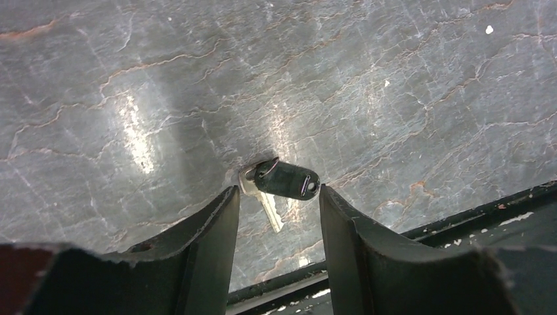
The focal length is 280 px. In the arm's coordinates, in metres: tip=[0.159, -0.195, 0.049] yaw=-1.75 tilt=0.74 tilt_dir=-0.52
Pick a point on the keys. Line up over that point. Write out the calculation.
Keys: at (286, 180)
Spot straight below the gripper: (263, 177)
Error right in the picture ≈ 0.016 m
Error up in the picture ≈ -0.003 m
Picture right, in the arm's axes = (cos(yaw), sin(yaw)) = (cos(-1.75), sin(-1.75)) = (-0.178, -0.984)
Picture up, in the arm's axes = (-sin(yaw), cos(yaw)) = (0.984, -0.178)
Move = error right · picture right + error up · picture up = 0.016 · (-0.178, -0.984) + (-0.003) · (0.984, -0.178) = (-0.006, -0.015) m
Goal = tip + move = (0.159, -0.195) + (-0.006, -0.015) = (0.153, -0.210) m
Distance to move = √((-0.006)² + (-0.015)²) = 0.016 m
Already lined up (within 0.02 m)? 0.016 < 0.02, so yes
